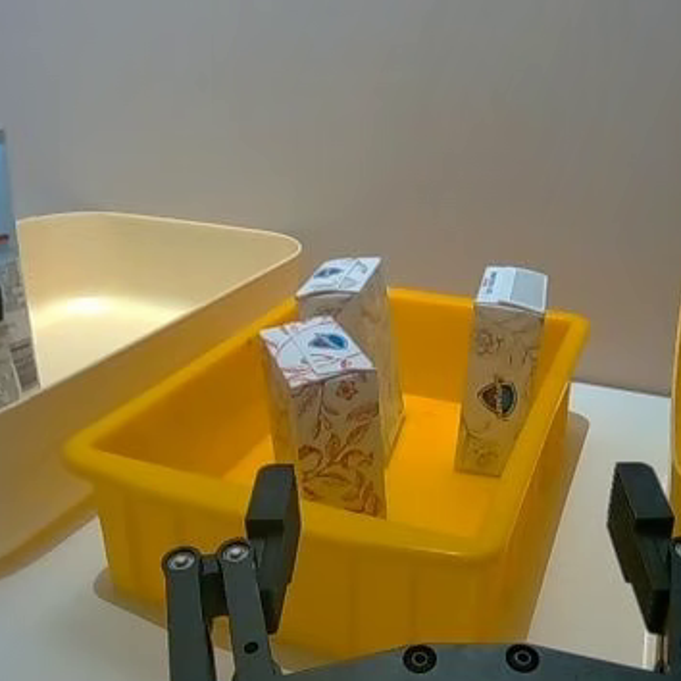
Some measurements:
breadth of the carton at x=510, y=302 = 33mm
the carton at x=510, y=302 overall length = 111mm
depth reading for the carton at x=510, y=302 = 371mm
